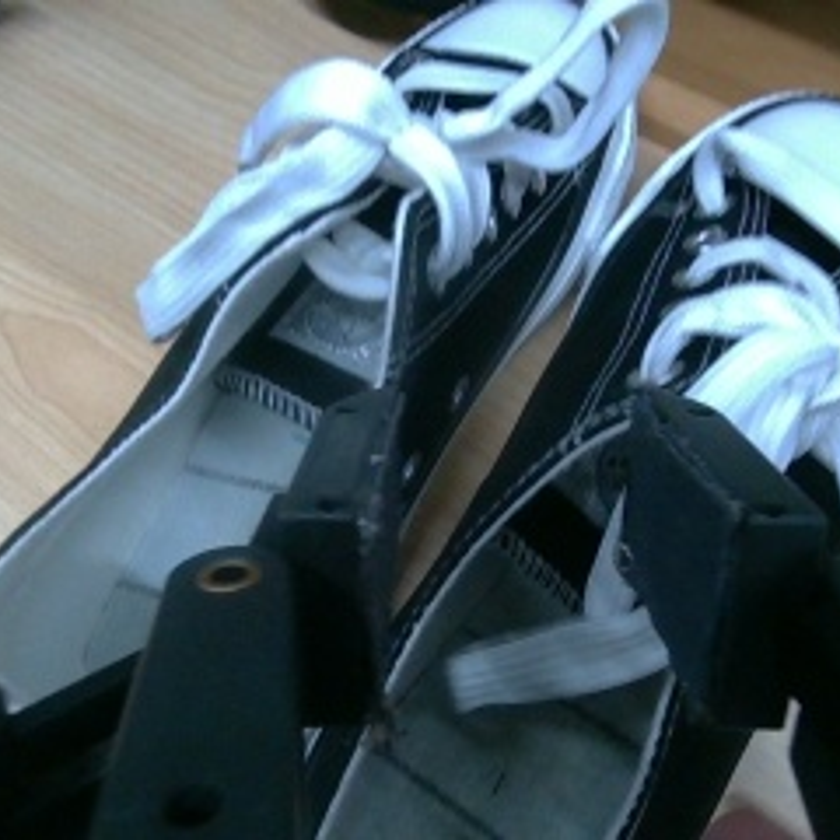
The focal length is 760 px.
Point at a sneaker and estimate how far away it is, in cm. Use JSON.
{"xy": [474, 120], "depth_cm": 15.1}
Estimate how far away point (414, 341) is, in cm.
13.8
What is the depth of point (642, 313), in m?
0.167
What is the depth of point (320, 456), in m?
0.085
